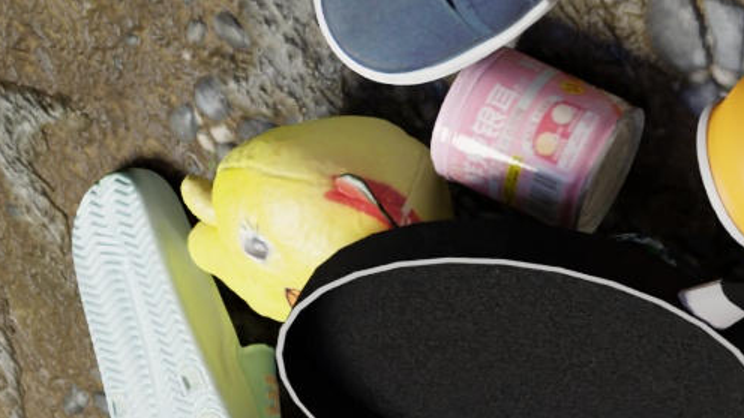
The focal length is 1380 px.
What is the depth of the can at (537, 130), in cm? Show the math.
Edges: (443, 99), (627, 177)
Real size ≈ 9.0 cm
Apparent size = sqrt((627 - 443)^2 + (177 - 99)^2) = 200 px
Depth = focal length * real size / apparent size = 1380 * 9.0 / 200 = 62.1 cm
